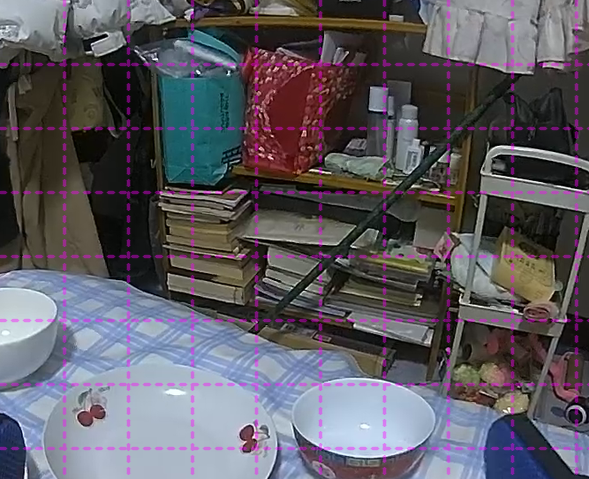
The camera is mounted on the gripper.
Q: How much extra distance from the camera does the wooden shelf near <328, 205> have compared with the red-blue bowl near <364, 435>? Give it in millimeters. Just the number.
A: 774
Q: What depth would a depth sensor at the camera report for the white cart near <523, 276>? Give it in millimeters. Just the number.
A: 865
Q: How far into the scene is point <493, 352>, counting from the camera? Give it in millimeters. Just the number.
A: 1096
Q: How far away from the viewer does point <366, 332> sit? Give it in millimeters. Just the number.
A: 1240
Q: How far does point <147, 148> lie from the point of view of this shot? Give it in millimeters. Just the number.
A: 1322
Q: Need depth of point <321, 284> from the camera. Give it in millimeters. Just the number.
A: 1208
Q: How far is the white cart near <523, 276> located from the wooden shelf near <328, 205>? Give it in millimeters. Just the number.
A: 491
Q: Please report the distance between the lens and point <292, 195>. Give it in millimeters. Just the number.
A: 1205
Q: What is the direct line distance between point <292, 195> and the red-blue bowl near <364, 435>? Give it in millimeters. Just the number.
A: 805
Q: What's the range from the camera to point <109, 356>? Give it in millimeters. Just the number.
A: 534
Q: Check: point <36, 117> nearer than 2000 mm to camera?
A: Yep
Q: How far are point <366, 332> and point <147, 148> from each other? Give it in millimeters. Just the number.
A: 698
